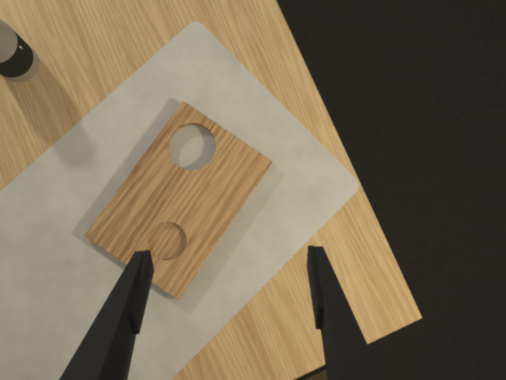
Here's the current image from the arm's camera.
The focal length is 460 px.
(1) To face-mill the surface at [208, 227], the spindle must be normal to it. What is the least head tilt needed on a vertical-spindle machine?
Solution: about 0°
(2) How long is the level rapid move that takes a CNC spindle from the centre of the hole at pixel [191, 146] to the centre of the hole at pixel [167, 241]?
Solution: about 0.106m
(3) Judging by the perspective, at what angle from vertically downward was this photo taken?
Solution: about 8°
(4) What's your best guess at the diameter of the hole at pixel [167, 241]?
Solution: about 0.041m
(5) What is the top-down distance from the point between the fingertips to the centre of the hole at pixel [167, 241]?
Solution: about 0.068m
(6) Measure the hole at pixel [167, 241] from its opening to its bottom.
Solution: about 0.005m
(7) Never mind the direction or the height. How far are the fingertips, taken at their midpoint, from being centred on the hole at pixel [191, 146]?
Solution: about 0.122m
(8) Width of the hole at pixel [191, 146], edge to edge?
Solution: about 0.053m
